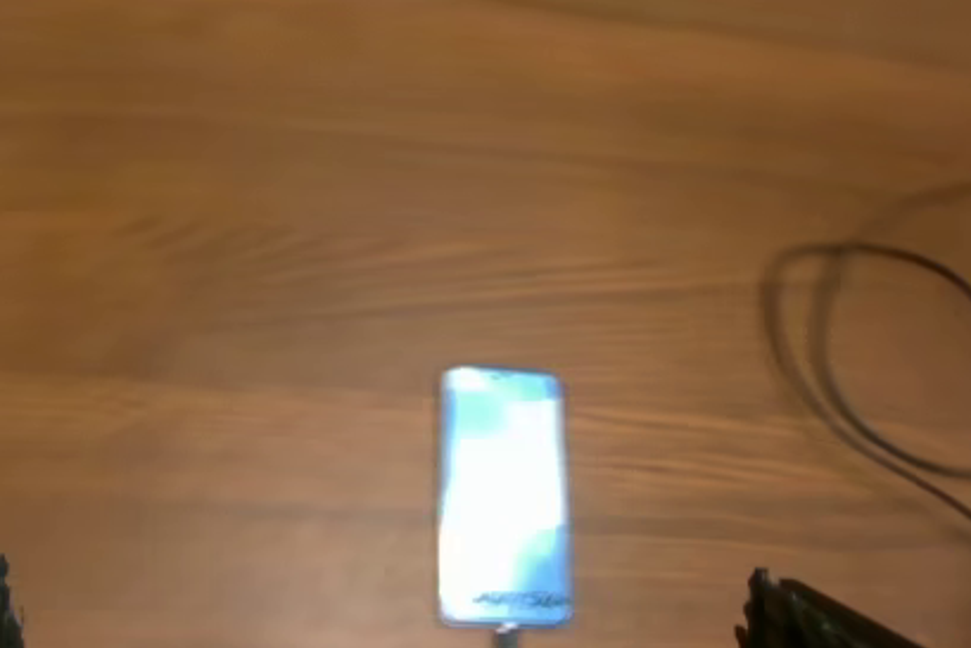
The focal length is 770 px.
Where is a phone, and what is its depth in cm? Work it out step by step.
Location: (504, 490)
Endpoints: (504, 369), (504, 625)
Size in the image = 625 - 369 = 256 px
Actual size: about 15.8 cm
Distance = focal length * actual size / size in the image = 770 * 15.8 / 256 = 47.5 cm
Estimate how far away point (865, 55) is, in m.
0.708
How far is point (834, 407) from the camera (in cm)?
54.2
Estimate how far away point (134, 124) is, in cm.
55.1
